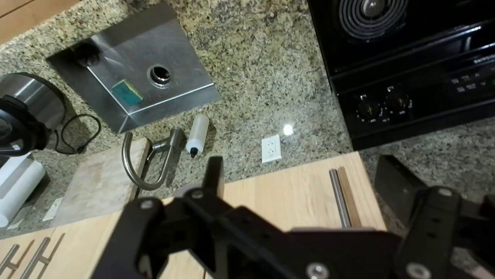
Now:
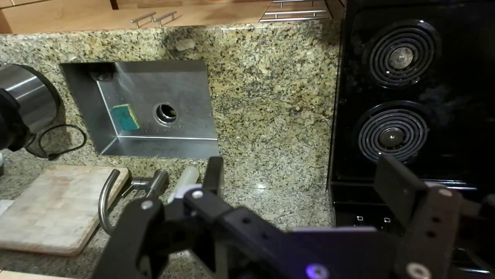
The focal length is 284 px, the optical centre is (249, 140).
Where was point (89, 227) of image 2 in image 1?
[129, 192]
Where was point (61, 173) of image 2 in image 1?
[93, 161]
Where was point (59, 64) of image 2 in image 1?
[46, 59]
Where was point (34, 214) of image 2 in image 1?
[83, 198]
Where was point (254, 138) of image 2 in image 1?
[243, 64]
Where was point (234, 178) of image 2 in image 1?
[242, 111]
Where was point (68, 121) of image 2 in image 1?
[78, 112]
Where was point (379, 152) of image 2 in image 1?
[366, 27]
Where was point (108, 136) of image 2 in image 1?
[119, 116]
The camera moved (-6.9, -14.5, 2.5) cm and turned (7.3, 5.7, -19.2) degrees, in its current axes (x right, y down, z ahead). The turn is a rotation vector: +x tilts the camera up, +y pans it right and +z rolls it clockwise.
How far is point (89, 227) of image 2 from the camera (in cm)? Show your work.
Same point in image 1: (129, 192)
Lens distortion: small
Corrected for the turn = (129, 192) rotated by (-7.3, -5.7, 19.2) degrees = (74, 182)
Disparity in y = 182 - 227 = -45 px
Pixels from centre = 182 - 140 = 42 px
Depth = (focal length * move down - pixels from centre * move ahead) / disparity = (284 * (-14.5) - 42 * 2.5) / (-45) = (-4118 - 105) / (-45) = -4223 / (-45) = 93.8 cm
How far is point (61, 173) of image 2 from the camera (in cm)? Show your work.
Same point in image 1: (93, 161)
Lens distortion: small
Corrected for the turn = (93, 161) rotated by (-7.3, -5.7, 19.2) degrees = (49, 138)
Disparity in y = 138 - 173 = -35 px
Pixels from centre = 138 - 140 = -2 px
Depth = (focal length * move down - pixels from centre * move ahead) / disparity = (284 * (-14.5) - (-2) * 2.5) / (-35) = (-4118 - (-5)) / (-35) = -4113 / (-35) = 117.5 cm
